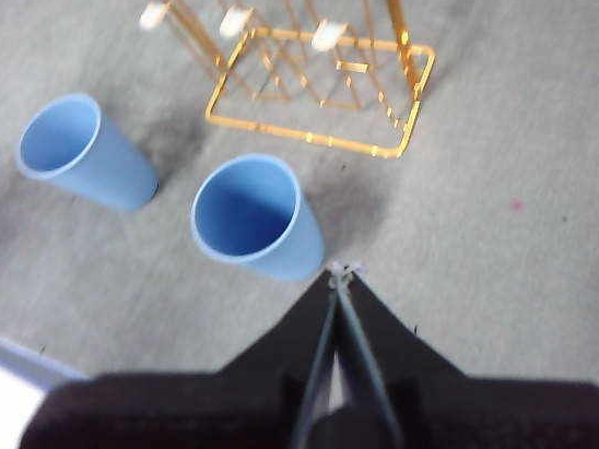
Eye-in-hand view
- The cup seen at [253, 220], left or right of the fingertips, and how much? No need to be exact. Say it as you would aloud.
- eight centimetres to the left
- How far into the scene is the cup seen at [253, 220], counting from the camera? No need to be exact. Say it as you would aloud.
- forty-two centimetres
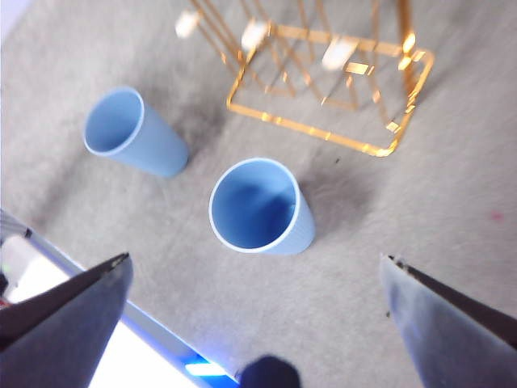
- How far into the scene is the pale blue ribbed cup seen at [259, 212], counting from the camera? No need to be exact. Say it as you would aloud.
- thirty-eight centimetres
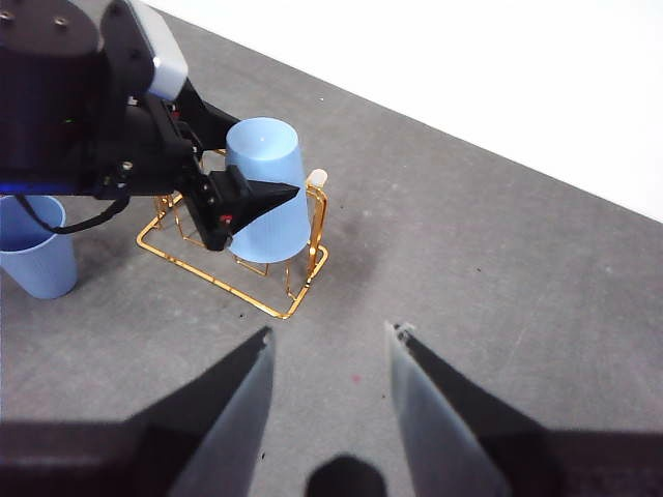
- How far into the scene is the pale blue ribbed cup seen at [35, 256], counting from the camera? No need to be exact. Say it as you would aloud.
- forty-six centimetres
